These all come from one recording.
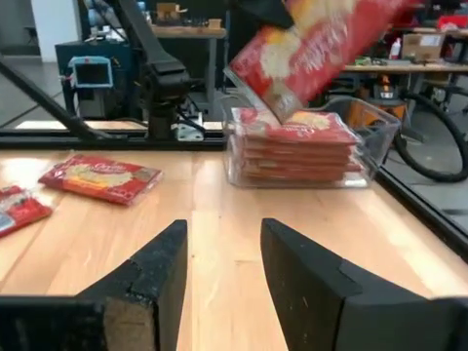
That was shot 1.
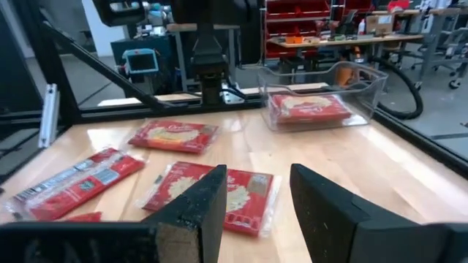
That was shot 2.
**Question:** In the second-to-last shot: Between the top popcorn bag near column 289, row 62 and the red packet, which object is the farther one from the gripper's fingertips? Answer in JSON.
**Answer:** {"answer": "red packet"}

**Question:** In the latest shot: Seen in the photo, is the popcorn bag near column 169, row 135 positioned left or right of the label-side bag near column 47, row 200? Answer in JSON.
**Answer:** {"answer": "right"}

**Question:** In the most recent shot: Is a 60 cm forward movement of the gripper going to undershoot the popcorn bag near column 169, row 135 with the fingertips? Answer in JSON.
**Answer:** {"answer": false}

